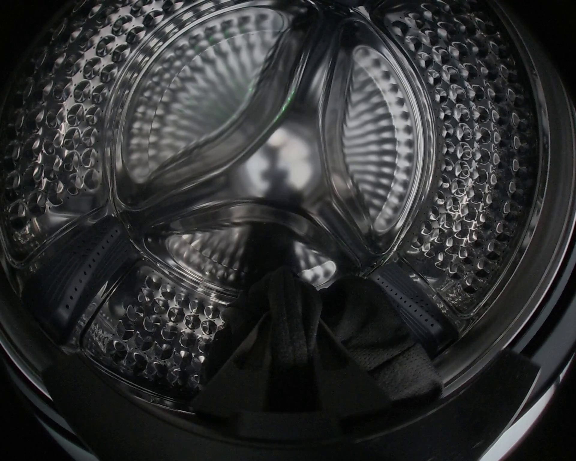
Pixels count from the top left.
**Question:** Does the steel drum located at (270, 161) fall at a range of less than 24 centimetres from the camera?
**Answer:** yes

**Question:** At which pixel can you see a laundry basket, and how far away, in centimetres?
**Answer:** This image doesn't seem to have a laundry basket in it.

